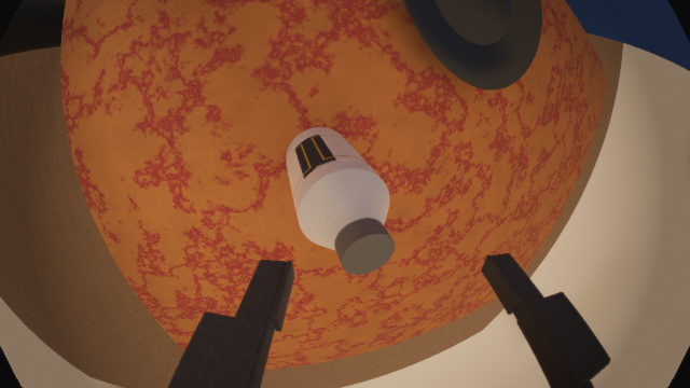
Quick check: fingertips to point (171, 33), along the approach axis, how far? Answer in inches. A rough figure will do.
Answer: About 3 inches
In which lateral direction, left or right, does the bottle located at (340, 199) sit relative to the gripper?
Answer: Left
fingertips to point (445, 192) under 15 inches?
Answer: Yep
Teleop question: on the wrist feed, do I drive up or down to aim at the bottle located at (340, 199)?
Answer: Up
